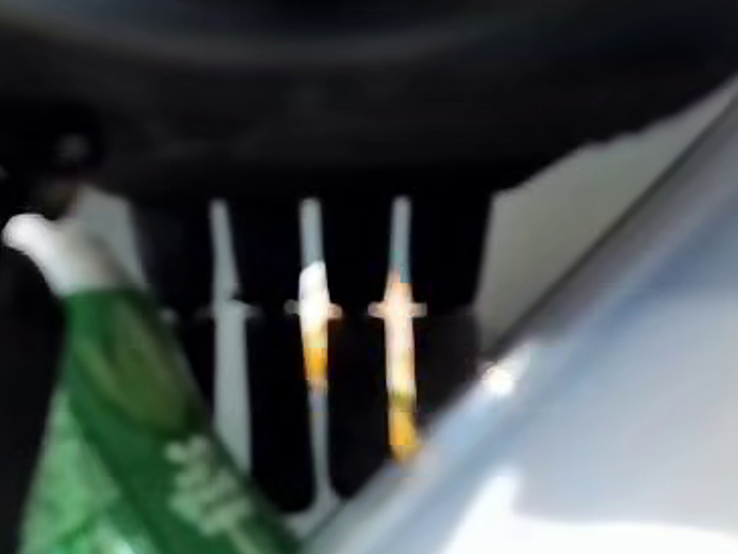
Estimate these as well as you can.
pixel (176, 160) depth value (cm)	6.8
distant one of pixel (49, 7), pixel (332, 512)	pixel (332, 512)
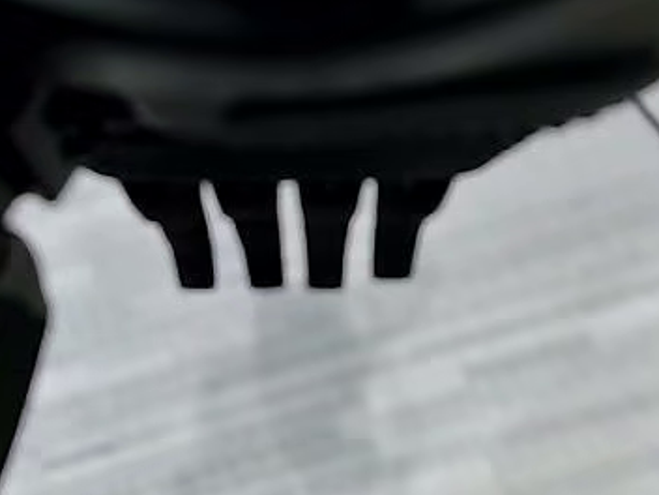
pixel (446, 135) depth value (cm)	7.0
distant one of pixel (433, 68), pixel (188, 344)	pixel (188, 344)
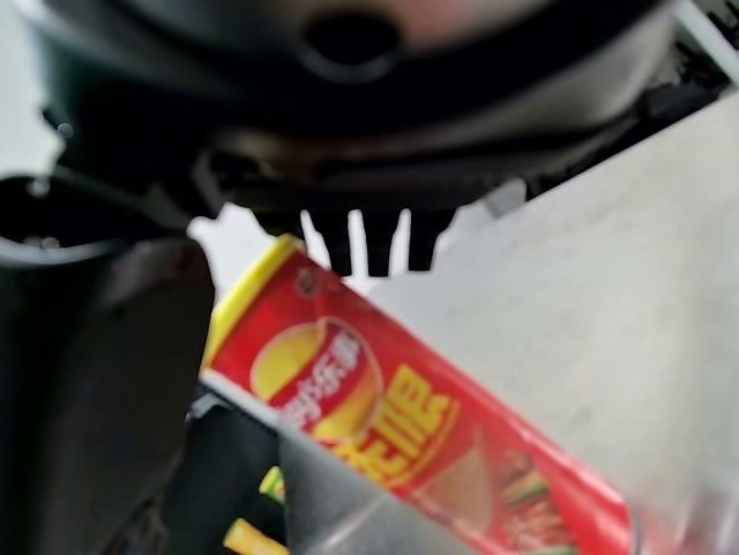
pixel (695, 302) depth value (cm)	22.5
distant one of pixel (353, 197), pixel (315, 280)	pixel (315, 280)
